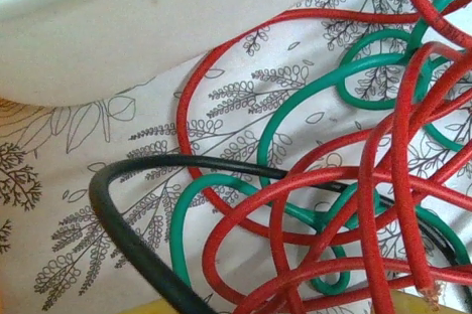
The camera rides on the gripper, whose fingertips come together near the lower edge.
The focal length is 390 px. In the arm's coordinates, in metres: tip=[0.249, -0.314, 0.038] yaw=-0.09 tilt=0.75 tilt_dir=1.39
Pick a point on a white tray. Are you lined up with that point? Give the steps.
White tray: pixel (132, 8)
Where the gripper would land if lowered straight down: (282, 311)
Offset right in the image ~ -0.033 m
Offset up in the image ~ 0.061 m
Image right, in the arm's axes = (cos(yaw), sin(yaw)) = (cos(-0.09), sin(-0.09)) = (0.996, -0.090)
Image up, in the arm's axes = (-sin(yaw), cos(yaw)) = (0.090, 0.996)
Move = offset right * image right + offset up * image up = -0.033 * (0.996, -0.090) + 0.061 * (0.090, 0.996) = (-0.027, 0.064) m
New position = tip + move = (0.249, -0.314) + (-0.027, 0.064) = (0.222, -0.250) m
Length of the move = sqrt((-0.027)**2 + 0.064**2) = 0.069 m
Lined up (within 0.02 m)? 0.069 >= 0.02, so no
